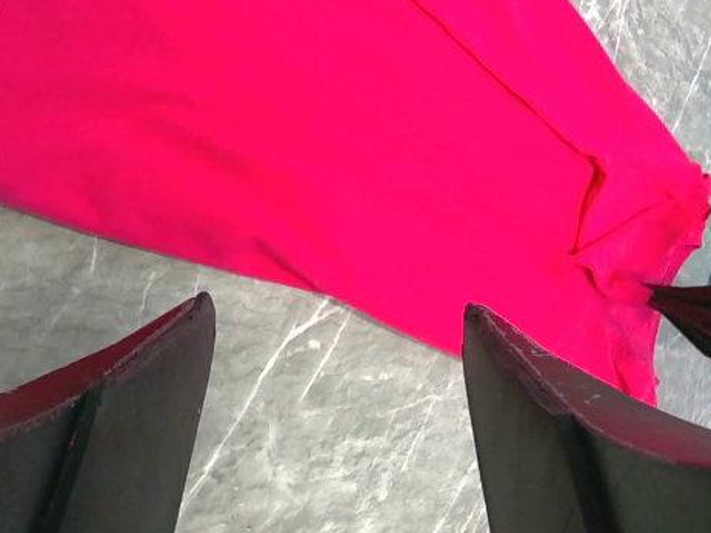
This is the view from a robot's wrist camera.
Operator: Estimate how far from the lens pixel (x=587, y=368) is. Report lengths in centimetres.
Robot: 51.4 cm
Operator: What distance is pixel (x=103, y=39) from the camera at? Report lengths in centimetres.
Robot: 22.3 cm
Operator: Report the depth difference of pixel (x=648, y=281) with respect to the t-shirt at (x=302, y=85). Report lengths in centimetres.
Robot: 27.4 cm
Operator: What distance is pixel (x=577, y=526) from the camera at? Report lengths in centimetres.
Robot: 7.2 cm
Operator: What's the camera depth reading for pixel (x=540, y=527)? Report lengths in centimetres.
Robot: 8.7 cm
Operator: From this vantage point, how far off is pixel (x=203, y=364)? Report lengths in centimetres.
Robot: 14.3 cm
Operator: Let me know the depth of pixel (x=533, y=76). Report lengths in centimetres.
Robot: 39.8 cm
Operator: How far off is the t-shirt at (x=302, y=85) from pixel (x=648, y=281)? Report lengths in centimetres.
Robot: 41.8 cm
